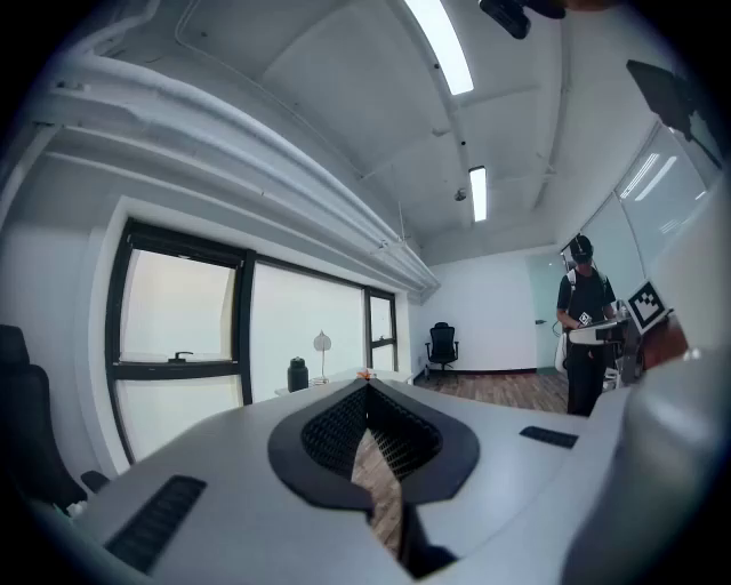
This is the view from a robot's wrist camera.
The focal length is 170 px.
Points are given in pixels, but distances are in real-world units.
Q: What distance is there between the spot at (335, 163) and the spot at (375, 262)? A rough figure will do.
A: 1.3 m.
Q: Where along the depth axis is the spot at (459, 349), counting from the camera? A rough figure will do.
A: 3.4 m.
Q: what is distance of the spot at (354, 136) to the camera
A rough figure will do.
A: 1.6 m.
Q: Of the two, the spot at (439, 296) and the spot at (375, 262), which is closest to the camera?
A: The spot at (375, 262).
Q: Verify: the spot at (303, 146) has smaller depth from the camera than the spot at (246, 237). Return a boolean.
A: False
